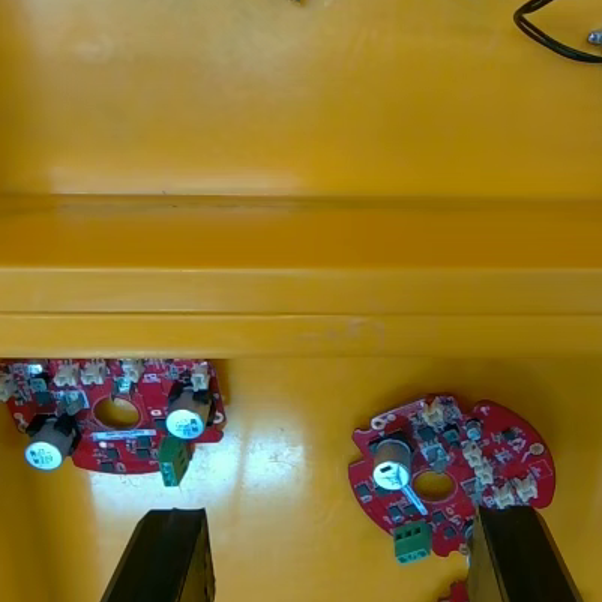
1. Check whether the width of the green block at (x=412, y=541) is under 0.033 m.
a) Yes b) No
a
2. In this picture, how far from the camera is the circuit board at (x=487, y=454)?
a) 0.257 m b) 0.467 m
a
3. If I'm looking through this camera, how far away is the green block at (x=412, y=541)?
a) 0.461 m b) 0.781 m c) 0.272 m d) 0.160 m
c
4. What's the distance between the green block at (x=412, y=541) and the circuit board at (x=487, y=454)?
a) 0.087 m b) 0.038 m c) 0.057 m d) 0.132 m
c
